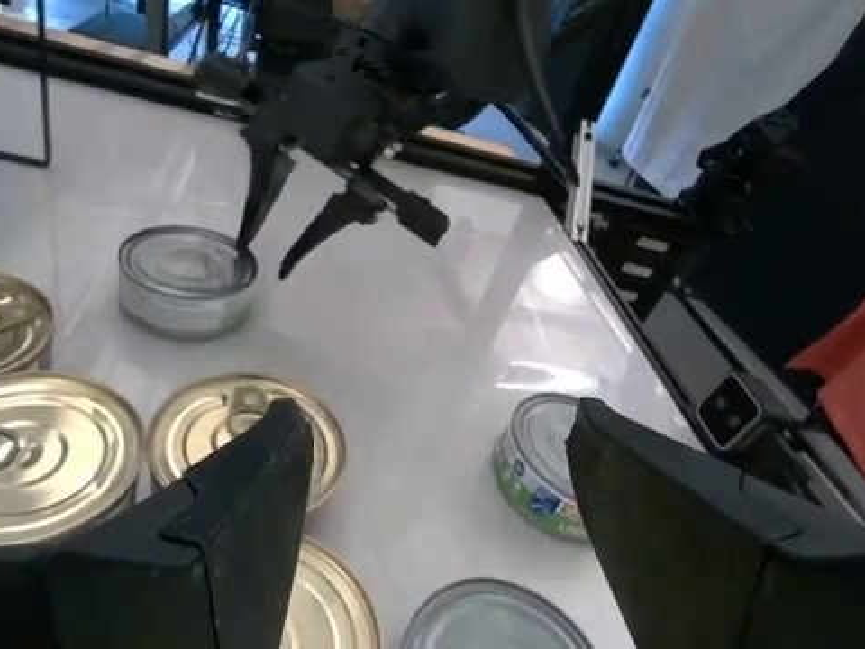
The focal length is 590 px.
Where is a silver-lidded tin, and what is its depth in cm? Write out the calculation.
Location: (188, 276)
Endpoints: (119, 282), (254, 282)
Apparent size = 254 - 119 = 135 px
True size ≈ 8.0 cm
Distance from the camera = focal length × true size / apparent size = 590 × 8.0 / 135 = 35.0 cm
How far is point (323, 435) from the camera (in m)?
0.271
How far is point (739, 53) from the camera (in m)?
2.602
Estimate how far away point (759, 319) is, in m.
2.402
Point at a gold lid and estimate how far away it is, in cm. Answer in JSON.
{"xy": [11, 462], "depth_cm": 21.8}
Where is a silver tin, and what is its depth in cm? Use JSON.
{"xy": [483, 613], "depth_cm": 23.4}
